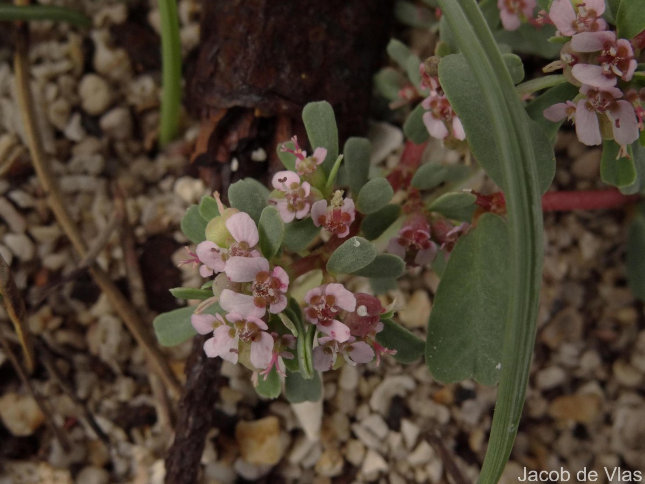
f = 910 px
the dry brown twig seen at (68, 222) overall length (centimetres): 2.8
range to the dry brown twig seen at (68, 222) (centimetres): 5.9
distance between the pink flower seen at (595, 109) and the green leaf seen at (471, 306) (centimetres): 1.2
